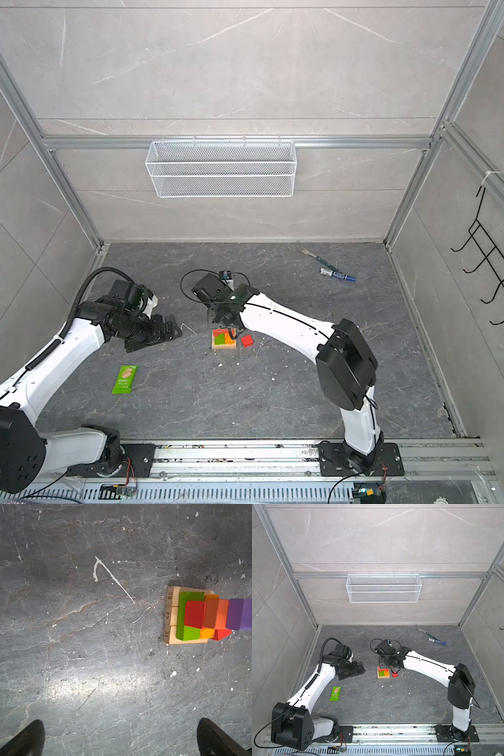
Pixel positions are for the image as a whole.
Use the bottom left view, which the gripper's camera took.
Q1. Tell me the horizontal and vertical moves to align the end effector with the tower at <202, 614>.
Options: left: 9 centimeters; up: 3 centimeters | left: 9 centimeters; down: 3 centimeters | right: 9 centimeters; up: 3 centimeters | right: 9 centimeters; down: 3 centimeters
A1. right: 9 centimeters; up: 3 centimeters

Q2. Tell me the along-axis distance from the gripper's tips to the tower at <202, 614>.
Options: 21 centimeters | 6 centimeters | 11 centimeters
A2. 11 centimeters

